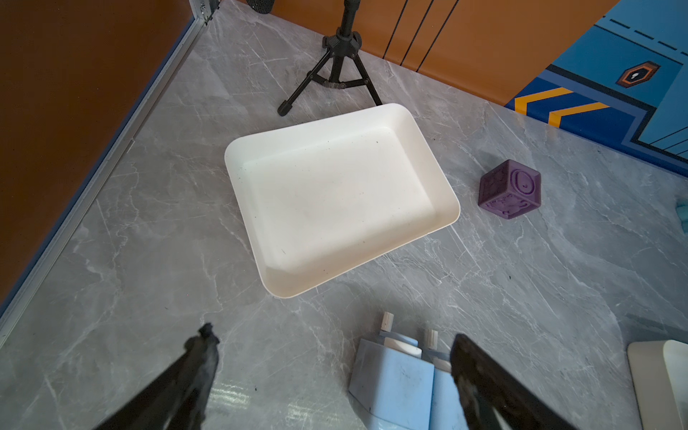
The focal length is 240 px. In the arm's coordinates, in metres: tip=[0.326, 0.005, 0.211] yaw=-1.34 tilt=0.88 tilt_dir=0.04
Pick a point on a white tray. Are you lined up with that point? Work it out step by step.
White tray: pixel (342, 189)
Spot straight below the gripper: (299, 328)
Gap right in the image ≈ 0.051 m
Gap up in the image ≈ 0.169 m
Image right, in the arm's axes = (cos(yaw), sin(yaw)) = (cos(-1.34), sin(-1.34)) = (0.229, -0.973)
Image up, in the arm's axes = (-sin(yaw), cos(yaw)) = (0.973, 0.229)
Move = gap right · image right + gap up · image up = 0.051 · (0.229, -0.973) + 0.169 · (0.973, 0.229) = (0.176, -0.011) m
Goal = tip + move = (0.326, 0.005) + (0.176, -0.011) = (0.502, -0.006) m
Length of the move = √(0.176² + (-0.011)²) = 0.176 m
Lined up (within 0.02 m)? 0.176 ≥ 0.02, so no
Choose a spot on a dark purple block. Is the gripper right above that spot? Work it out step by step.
Dark purple block: pixel (510, 185)
Spot straight below the gripper: (299, 328)
Gap right in the image ≈ 0.284 m
Gap up in the image ≈ 0.173 m
Image right, in the arm's axes = (cos(yaw), sin(yaw)) = (cos(-1.34), sin(-1.34)) = (0.229, -0.973)
Image up, in the arm's axes = (-sin(yaw), cos(yaw)) = (0.973, 0.229)
Move = gap right · image right + gap up · image up = 0.284 · (0.229, -0.973) + 0.173 · (0.973, 0.229) = (0.233, -0.237) m
Goal = tip + move = (0.326, 0.005) + (0.233, -0.237) = (0.559, -0.232) m
Length of the move = √(0.233² + (-0.237)²) = 0.332 m
Lined up (within 0.02 m)? 0.332 ≥ 0.02, so no
